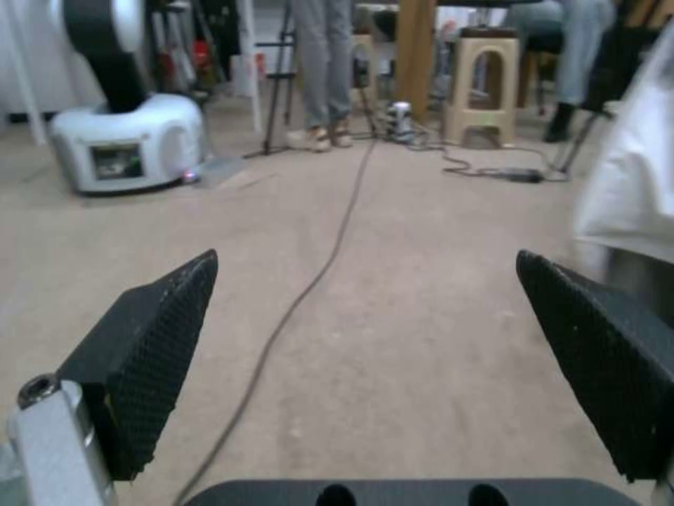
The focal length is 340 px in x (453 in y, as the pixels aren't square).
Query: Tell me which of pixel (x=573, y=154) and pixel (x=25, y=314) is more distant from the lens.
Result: Pixel (x=573, y=154)
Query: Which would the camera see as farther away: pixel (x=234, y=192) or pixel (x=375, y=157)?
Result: Pixel (x=375, y=157)
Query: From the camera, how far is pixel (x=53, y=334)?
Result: 0.75 m
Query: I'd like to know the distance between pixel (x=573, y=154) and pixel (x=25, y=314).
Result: 2.02 m
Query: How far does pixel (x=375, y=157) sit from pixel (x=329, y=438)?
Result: 1.32 m
